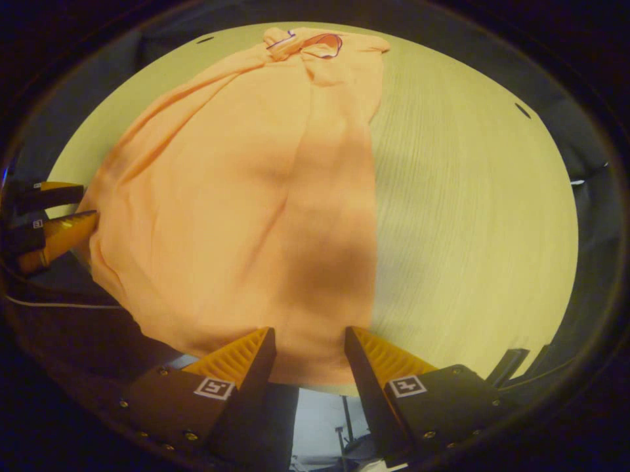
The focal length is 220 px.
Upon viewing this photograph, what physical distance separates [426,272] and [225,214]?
0.15 m

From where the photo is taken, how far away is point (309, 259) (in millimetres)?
130

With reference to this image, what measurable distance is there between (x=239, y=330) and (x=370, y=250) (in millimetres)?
107

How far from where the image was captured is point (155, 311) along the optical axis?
0.12m

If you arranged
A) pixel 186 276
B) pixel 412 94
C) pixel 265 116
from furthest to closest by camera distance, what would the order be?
pixel 412 94
pixel 265 116
pixel 186 276

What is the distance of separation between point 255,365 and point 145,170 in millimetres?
193

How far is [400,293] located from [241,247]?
0.11 m

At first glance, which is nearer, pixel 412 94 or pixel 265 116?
pixel 265 116

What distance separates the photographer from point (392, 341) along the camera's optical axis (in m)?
0.13

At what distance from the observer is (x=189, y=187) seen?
133 mm

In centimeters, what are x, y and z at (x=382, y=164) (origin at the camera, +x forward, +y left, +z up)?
(14.8, -5.2, 6.3)

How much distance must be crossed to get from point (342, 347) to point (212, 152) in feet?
0.63

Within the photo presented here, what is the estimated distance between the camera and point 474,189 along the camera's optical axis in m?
0.15

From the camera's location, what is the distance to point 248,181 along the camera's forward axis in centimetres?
13.6

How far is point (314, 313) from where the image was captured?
4.99 inches

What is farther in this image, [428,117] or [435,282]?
[428,117]

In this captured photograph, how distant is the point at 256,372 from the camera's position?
0.09m

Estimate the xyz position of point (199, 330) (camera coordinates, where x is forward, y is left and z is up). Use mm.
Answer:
(118, 81, -75)

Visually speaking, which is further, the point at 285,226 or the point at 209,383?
the point at 285,226

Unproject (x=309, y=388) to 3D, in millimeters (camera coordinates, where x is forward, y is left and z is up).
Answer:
(122, 3, -133)

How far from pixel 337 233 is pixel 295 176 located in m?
0.05

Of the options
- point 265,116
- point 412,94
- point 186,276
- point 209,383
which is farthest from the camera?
point 412,94

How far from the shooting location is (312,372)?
0.12 m
